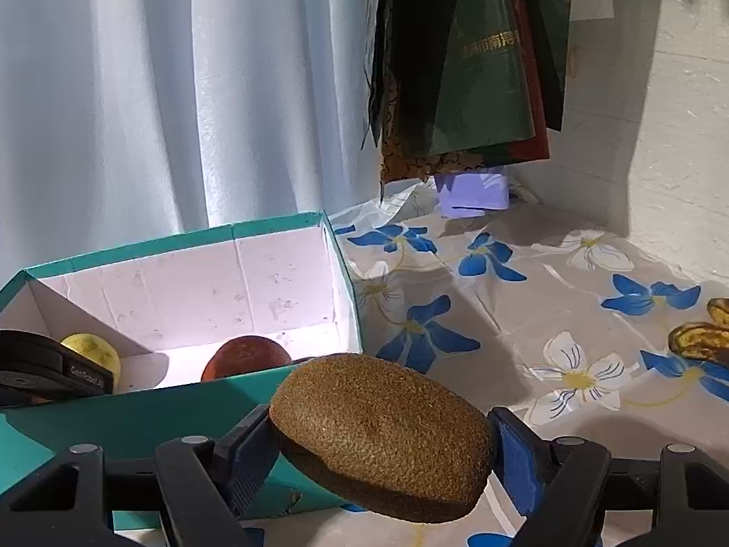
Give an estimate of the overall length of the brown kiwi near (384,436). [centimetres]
5.7 cm

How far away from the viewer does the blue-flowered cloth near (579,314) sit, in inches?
16.9 in

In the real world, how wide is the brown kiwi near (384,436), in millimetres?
37 mm

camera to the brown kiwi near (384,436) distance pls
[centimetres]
11.4 cm

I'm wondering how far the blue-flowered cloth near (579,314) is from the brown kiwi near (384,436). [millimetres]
360 mm

